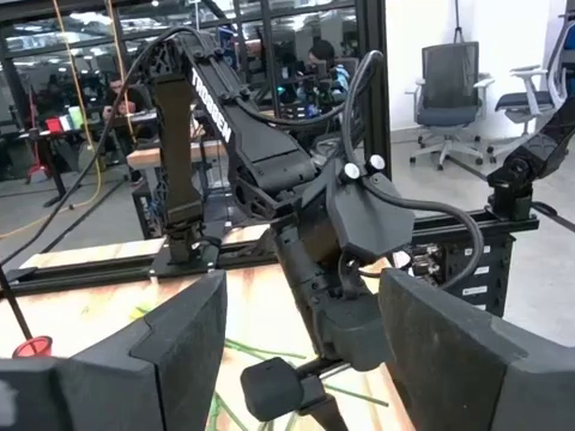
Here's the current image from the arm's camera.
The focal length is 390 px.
The range from the camera to the spot at (194,54) is 0.401 m.
Of the spot at (235,242) and the spot at (306,194), the one in front from the camera's view is the spot at (306,194).
The distance from the camera to the spot at (320,304) is 0.308 m.
The depth at the spot at (350,231) is 0.264 m.
The distance from the camera to the spot at (259,271) is 0.692 m.
From the viewpoint of this photo, the spot at (119,292) is 0.677 m away.
The estimated distance from the spot at (194,54) to the spot at (320,304) is 0.284 m.
